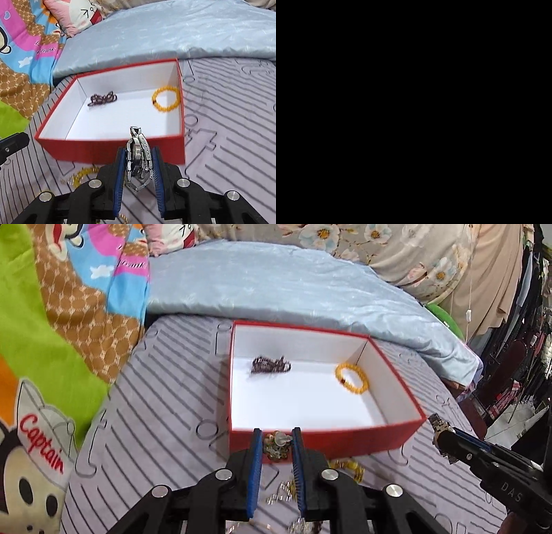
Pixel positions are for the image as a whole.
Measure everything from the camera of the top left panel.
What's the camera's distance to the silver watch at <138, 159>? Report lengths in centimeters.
11.7
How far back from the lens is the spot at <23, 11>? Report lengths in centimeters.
54.7
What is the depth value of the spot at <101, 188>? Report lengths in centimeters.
7.3
